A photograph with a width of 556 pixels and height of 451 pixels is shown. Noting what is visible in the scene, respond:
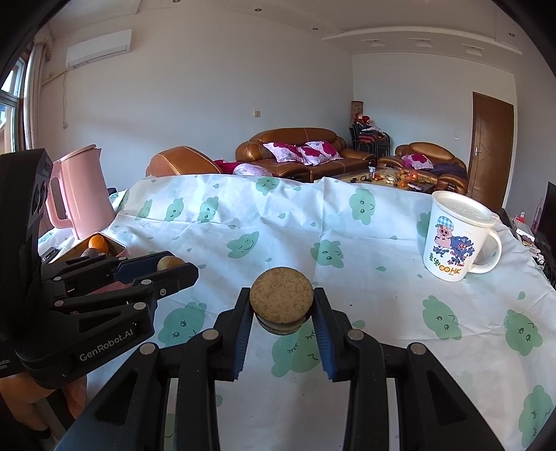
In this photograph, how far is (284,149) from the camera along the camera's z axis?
238.7cm

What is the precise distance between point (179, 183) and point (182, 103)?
2251 millimetres

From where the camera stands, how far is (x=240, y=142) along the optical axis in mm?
2620

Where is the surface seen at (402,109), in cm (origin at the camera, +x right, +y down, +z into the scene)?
(233.3, -248.8, 304.6)

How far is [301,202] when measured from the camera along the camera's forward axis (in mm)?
350

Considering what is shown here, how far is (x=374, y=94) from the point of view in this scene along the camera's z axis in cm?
331.3

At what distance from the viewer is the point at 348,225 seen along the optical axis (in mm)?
329

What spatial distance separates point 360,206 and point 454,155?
12.407 feet

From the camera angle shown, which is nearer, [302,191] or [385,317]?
[385,317]

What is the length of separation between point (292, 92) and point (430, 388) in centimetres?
362.3

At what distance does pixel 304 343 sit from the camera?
158mm

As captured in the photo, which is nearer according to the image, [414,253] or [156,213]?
[414,253]

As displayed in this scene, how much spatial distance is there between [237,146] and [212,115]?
0.567 metres

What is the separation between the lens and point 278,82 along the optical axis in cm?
256.4

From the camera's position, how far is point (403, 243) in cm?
29.1

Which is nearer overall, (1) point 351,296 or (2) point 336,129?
(1) point 351,296

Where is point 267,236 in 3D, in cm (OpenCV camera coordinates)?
(-1.9, -0.4, 31.2)
